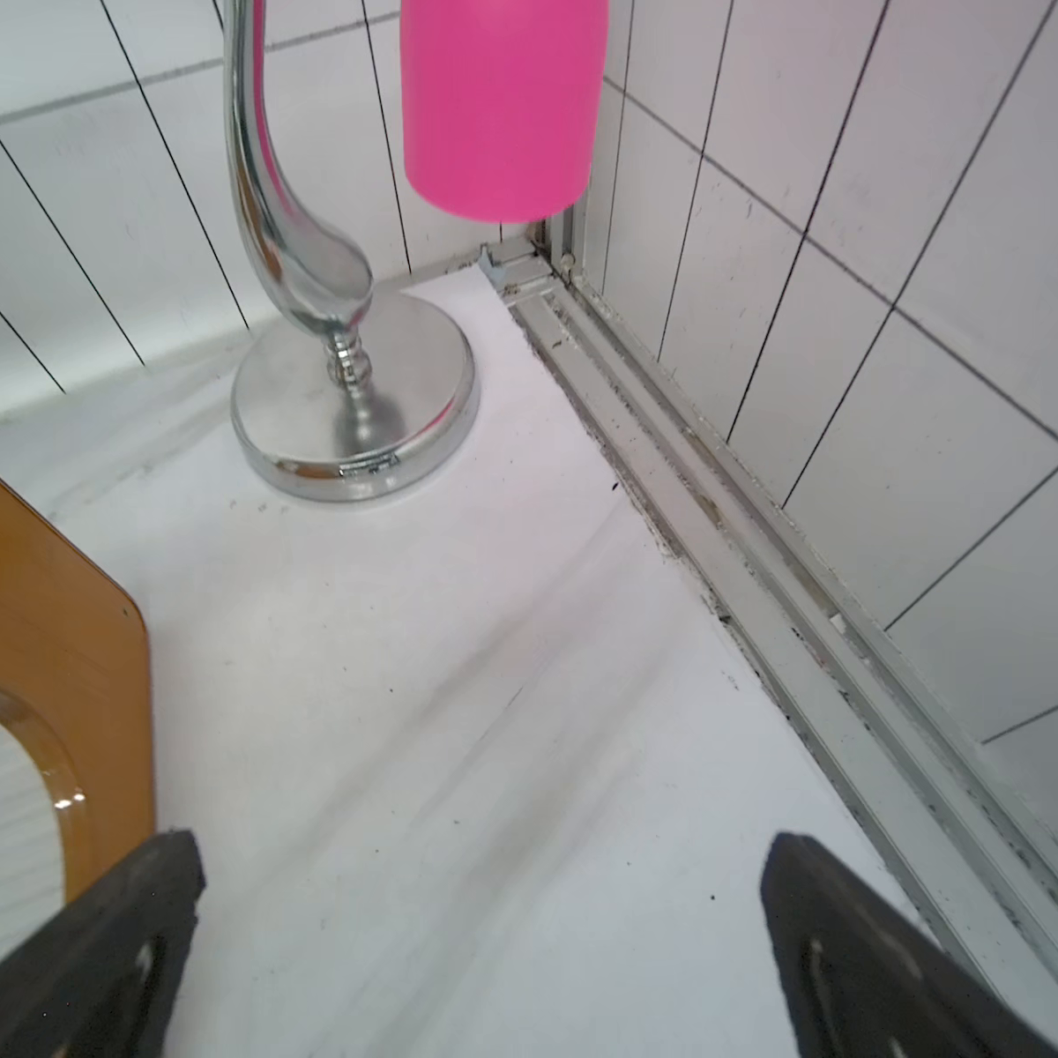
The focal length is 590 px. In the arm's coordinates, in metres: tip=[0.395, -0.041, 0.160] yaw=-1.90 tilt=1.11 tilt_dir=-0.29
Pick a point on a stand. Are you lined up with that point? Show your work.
Stand: at (355, 413)
Spot straight below the gripper: (520, 944)
Offset right in the image ≈ -0.087 m
Offset up in the image ≈ 0.233 m
Image right, in the arm's axes = (cos(yaw), sin(yaw)) = (cos(-1.90), sin(-1.90)) = (-0.323, -0.946)
Image up, in the arm's axes = (-sin(yaw), cos(yaw)) = (0.946, -0.323)
Move = offset right · image right + offset up · image up = -0.087 · (-0.323, -0.946) + 0.233 · (0.946, -0.323) = (0.249, 0.007) m
Goal = tip + move = (0.395, -0.041) + (0.249, 0.007) = (0.644, -0.034) m
Distance to move = √(0.249² + 0.007²) = 0.249 m
Lined up (within 0.02 m)? 0.249 ≥ 0.02, so no
